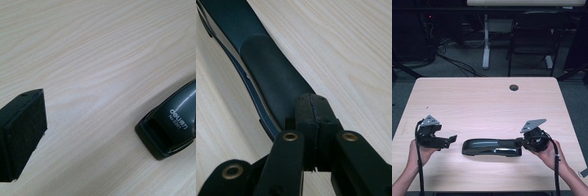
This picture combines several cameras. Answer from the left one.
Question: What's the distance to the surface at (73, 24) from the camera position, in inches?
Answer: about 10.8 in

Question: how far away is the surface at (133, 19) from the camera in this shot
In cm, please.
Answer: about 29.4 cm

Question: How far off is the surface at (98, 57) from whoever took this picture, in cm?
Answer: about 24.7 cm

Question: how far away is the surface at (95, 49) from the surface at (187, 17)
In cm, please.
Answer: about 18.9 cm

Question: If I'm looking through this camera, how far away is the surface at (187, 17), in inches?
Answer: about 12.2 in

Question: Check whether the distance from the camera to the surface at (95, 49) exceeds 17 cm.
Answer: yes

